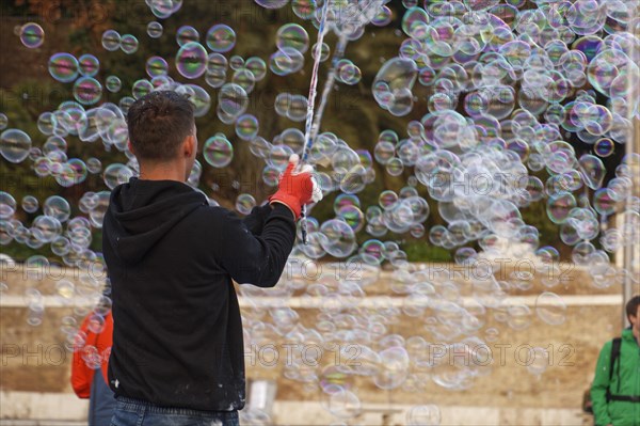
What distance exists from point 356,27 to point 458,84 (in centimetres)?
307

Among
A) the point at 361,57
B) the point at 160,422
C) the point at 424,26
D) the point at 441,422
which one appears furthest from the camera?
the point at 361,57

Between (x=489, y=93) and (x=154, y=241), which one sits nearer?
(x=154, y=241)

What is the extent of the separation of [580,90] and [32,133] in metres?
6.55

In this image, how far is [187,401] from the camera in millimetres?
4488

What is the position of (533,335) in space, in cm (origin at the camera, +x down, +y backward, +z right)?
(104, -1656, 181)

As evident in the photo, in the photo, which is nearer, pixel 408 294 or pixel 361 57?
pixel 408 294

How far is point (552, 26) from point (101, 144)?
9570 mm

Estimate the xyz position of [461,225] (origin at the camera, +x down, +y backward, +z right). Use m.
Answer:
(0.10, -15.62, 1.13)

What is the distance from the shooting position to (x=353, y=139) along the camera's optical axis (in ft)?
65.7

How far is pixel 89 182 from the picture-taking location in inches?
810

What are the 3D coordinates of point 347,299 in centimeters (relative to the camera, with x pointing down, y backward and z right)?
(74, -1689, 23)

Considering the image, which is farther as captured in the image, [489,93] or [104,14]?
[104,14]

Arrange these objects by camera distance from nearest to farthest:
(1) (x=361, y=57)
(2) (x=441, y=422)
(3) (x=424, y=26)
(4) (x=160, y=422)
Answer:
(4) (x=160, y=422) → (3) (x=424, y=26) → (2) (x=441, y=422) → (1) (x=361, y=57)

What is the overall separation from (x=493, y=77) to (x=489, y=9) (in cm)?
67

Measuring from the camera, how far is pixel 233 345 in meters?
4.66

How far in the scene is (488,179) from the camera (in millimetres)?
13891

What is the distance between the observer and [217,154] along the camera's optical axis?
11.5 meters

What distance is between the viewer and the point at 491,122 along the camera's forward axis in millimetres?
12547

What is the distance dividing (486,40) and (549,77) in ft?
1.76

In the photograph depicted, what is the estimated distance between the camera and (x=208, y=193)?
20.5 m

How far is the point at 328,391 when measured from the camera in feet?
52.5

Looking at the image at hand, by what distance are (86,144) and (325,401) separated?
5469 mm
